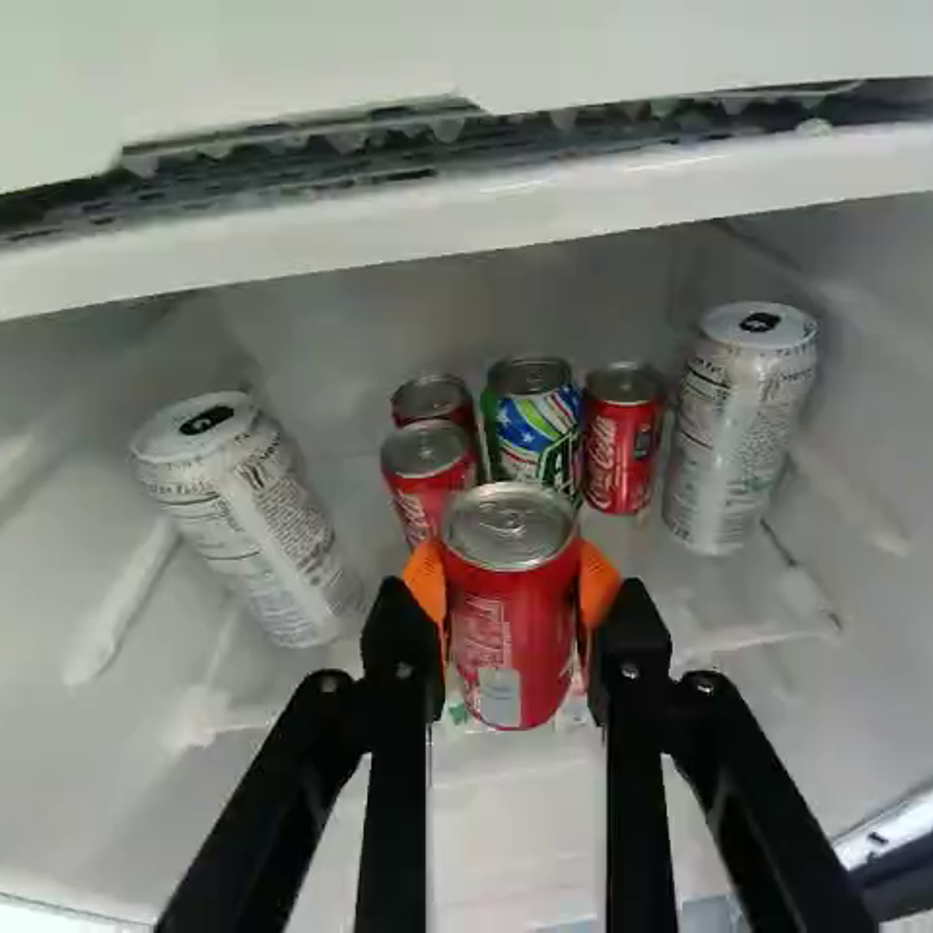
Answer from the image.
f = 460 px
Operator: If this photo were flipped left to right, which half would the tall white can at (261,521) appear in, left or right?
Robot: right
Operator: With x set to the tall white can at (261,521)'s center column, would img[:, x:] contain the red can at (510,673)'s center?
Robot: yes
